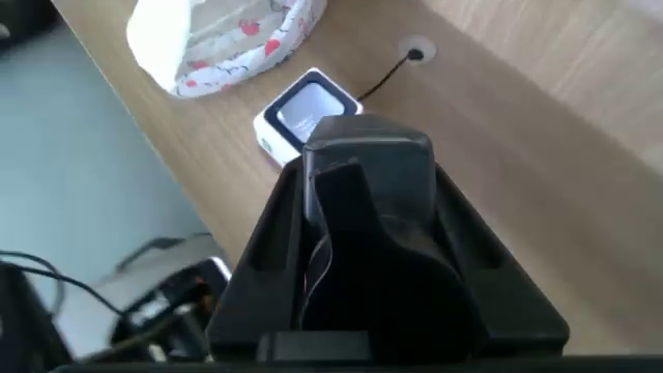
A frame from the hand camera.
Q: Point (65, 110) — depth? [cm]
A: Maybe 140.5 centimeters.
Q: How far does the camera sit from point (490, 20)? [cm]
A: About 45.3 centimeters from the camera.
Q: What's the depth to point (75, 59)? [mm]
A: Point (75, 59) sits about 1515 millimeters away.
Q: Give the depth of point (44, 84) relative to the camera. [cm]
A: Its depth is about 145.7 centimeters.
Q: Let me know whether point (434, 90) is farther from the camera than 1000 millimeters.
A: no
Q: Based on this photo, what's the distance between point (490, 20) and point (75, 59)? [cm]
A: The distance is about 176.8 centimeters.
